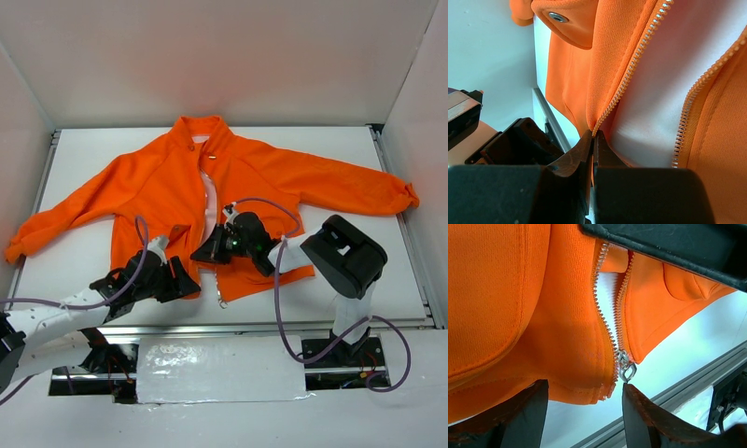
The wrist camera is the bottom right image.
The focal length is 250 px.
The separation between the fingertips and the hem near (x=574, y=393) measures 8 millimetres.
